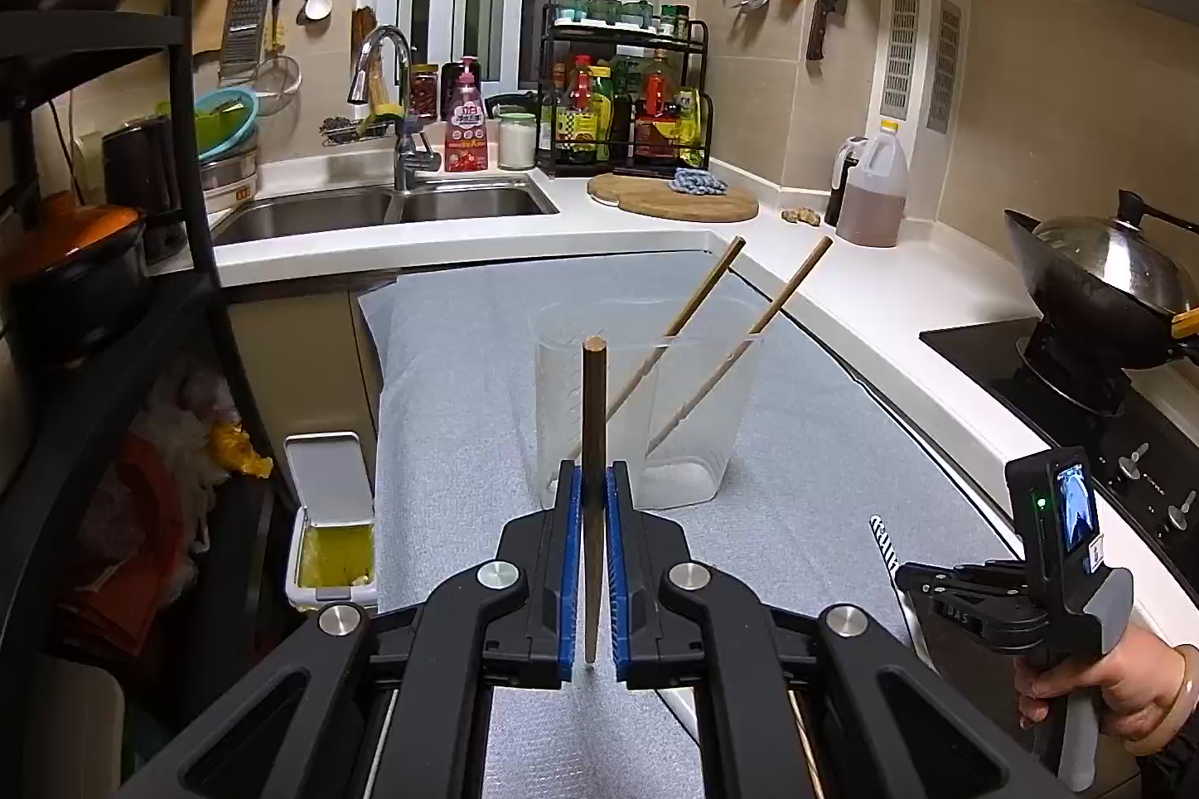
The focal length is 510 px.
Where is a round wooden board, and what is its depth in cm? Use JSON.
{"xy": [628, 191], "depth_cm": 96.5}
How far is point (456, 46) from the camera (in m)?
1.132
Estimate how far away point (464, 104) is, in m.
1.071
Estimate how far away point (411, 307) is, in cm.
63.3
